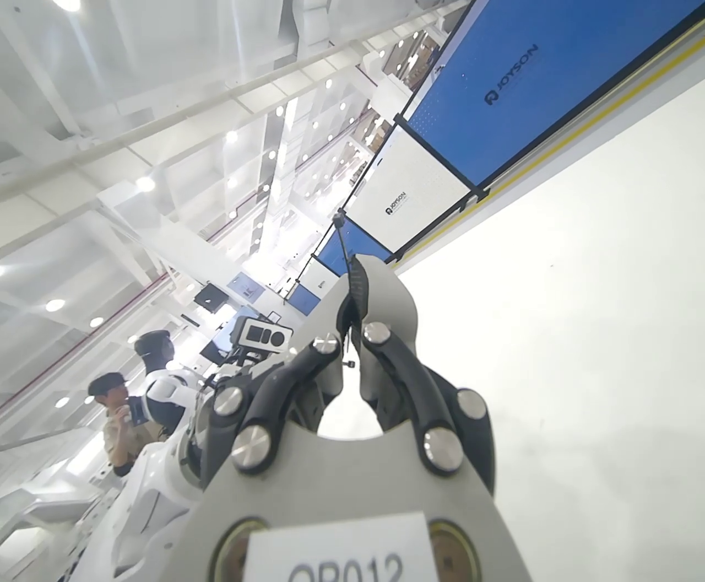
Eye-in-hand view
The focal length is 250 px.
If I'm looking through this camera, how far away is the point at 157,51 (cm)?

246 centimetres

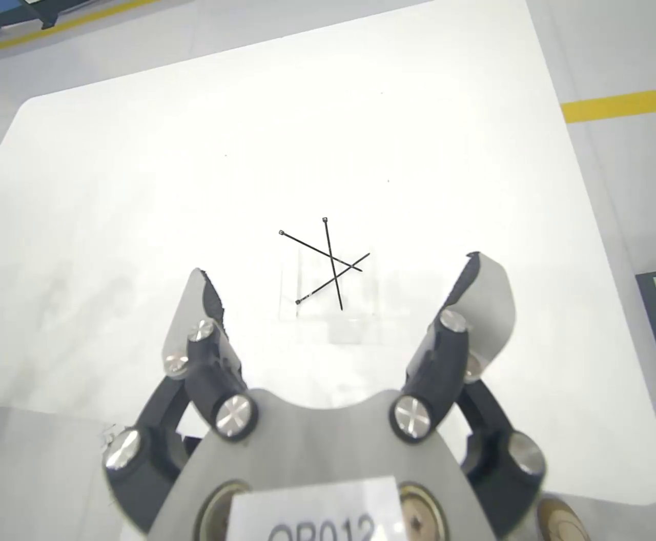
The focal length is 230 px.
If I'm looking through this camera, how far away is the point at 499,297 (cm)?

8 centimetres

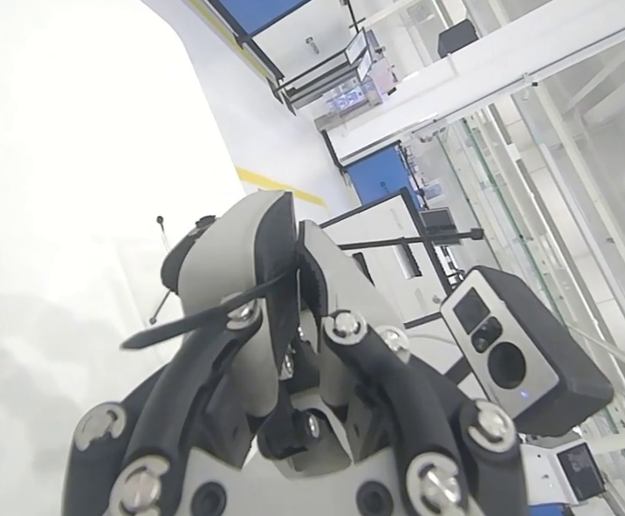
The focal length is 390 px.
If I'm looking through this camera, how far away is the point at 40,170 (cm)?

25 centimetres

